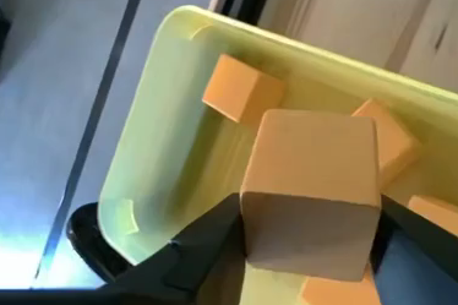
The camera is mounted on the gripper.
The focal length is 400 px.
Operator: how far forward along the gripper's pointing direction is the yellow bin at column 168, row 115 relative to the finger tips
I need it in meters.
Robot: 0.114 meters along the approach axis.
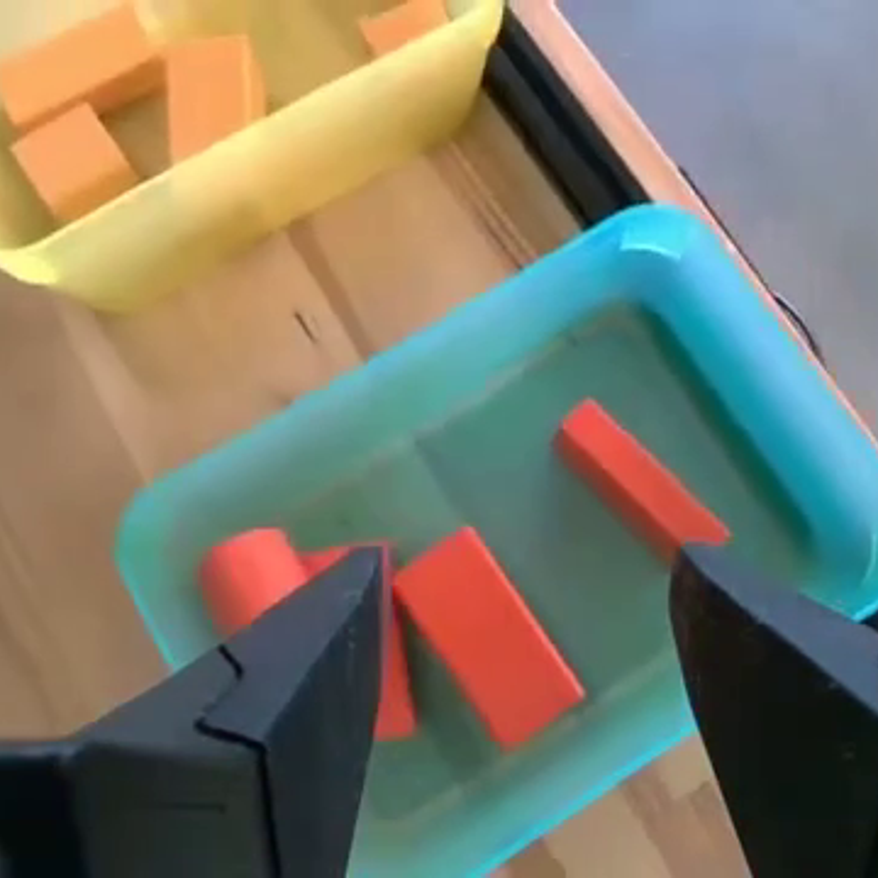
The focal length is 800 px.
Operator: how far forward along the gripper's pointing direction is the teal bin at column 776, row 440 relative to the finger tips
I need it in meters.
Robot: 0.140 meters along the approach axis.
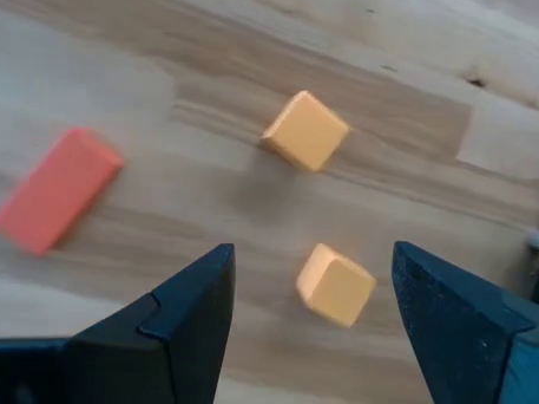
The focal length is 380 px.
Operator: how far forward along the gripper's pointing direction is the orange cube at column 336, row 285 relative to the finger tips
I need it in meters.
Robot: 0.078 meters along the approach axis.
